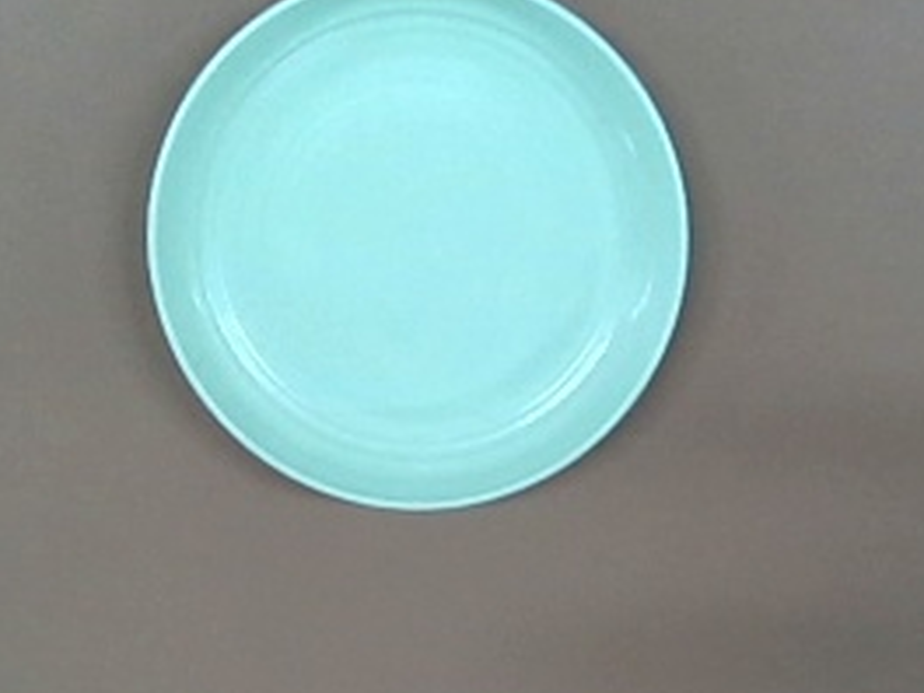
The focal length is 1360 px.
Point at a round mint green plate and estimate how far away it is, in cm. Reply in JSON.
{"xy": [418, 197], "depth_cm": 51.1}
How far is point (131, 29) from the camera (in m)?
0.494
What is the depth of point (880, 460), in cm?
55.5
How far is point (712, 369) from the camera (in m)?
0.541
